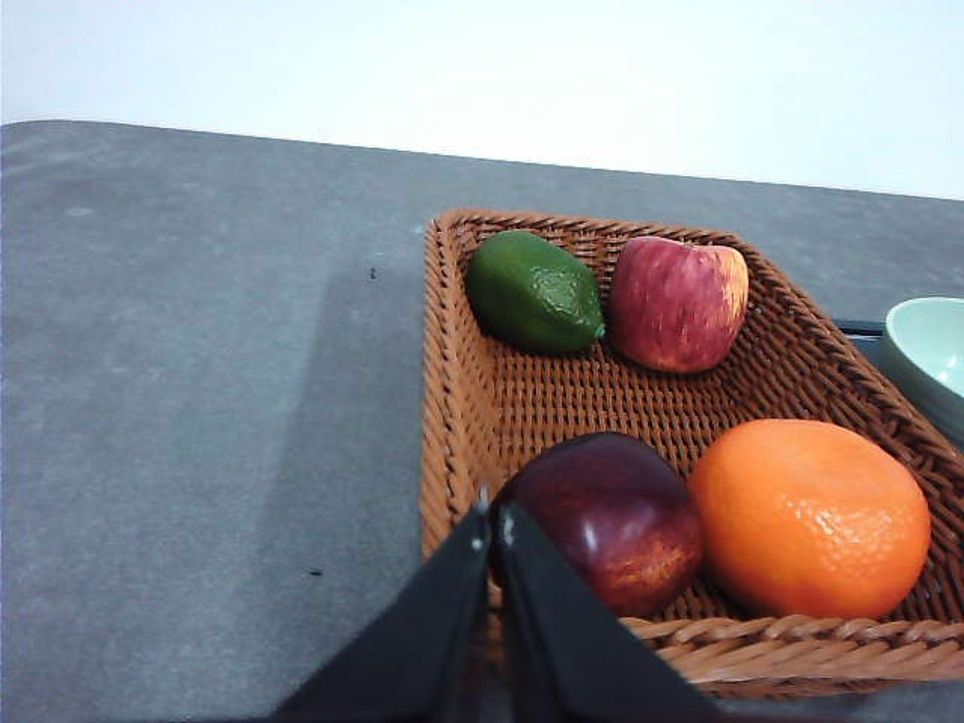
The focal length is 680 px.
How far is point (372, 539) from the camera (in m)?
0.269
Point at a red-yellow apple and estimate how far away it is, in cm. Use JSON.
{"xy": [678, 302], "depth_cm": 33.5}
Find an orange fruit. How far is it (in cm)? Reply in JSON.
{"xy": [809, 517], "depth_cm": 21.1}
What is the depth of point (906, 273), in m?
0.579
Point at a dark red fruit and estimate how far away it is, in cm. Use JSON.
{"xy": [606, 520], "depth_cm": 19.8}
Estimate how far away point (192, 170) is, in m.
0.578
